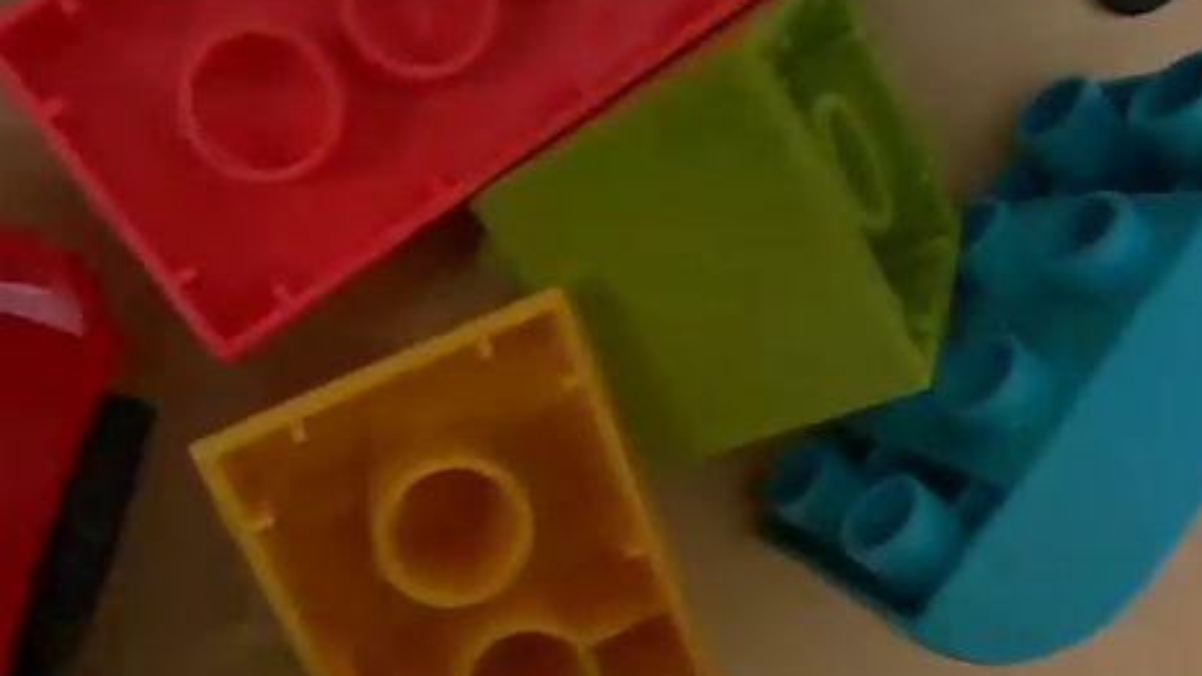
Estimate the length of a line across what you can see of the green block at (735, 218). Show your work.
Physical span ≈ 3.2 cm
Edge pixels: (648, 89), (864, 407)
Span in the image = √((864 − 648)² + (407 − 89)²) = 384 px
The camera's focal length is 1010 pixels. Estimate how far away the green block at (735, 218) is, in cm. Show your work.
Distance = focal length × physical span / span in the image = 1010 × 3.2 / 384 = 8.4 cm
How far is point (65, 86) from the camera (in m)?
0.080
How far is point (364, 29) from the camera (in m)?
0.085
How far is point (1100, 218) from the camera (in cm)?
9.4
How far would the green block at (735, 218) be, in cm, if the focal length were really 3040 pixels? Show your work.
Distance = focal length × physical span / span in the image = 3040 × 3.2 / 384 = 25.3 cm
